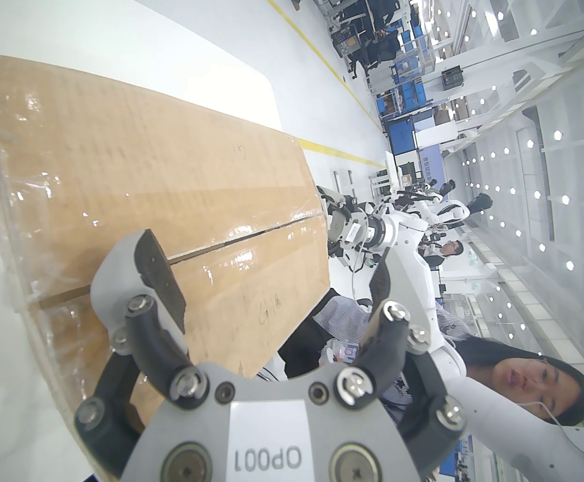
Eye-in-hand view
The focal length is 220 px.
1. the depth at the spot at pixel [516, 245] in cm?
Roughly 555 cm.
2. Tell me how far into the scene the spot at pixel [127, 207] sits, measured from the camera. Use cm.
About 11 cm.
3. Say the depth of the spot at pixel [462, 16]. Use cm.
504 cm.
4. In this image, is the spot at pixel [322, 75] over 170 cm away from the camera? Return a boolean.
True
